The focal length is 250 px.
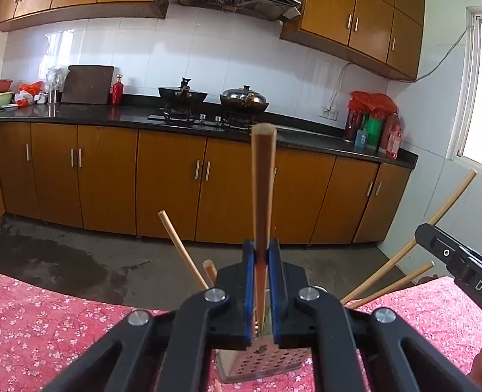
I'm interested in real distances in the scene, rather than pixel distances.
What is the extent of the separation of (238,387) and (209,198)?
121.3cm

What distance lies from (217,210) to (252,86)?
0.976 metres

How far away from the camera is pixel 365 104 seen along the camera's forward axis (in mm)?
1733

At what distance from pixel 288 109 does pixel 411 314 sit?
1734mm

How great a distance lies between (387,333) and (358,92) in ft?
7.279

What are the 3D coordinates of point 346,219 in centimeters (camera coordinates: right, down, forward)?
(76.7, 18.1, 169.3)

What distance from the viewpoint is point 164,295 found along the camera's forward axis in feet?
3.849

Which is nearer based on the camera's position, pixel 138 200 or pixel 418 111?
pixel 138 200

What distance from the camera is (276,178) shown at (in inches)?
57.55

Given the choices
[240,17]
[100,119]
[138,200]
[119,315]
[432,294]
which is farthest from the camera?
[240,17]

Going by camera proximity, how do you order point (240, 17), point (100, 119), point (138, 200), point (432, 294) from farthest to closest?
point (240, 17), point (138, 200), point (100, 119), point (432, 294)

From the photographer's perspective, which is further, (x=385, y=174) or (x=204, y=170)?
(x=385, y=174)

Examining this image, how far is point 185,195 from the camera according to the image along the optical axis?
1.416 meters

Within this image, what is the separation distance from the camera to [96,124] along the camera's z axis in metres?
1.146

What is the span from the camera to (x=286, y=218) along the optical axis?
1.597 metres

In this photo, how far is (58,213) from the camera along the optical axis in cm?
131.8

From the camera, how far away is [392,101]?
1831 millimetres

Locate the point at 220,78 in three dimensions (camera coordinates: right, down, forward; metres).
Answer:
(-0.169, -0.866, 1.687)

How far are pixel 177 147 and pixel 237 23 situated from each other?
1085mm

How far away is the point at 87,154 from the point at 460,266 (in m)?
1.520

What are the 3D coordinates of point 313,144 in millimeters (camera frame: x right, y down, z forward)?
(447, -319, 1470)

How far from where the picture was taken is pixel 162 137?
125.0 centimetres
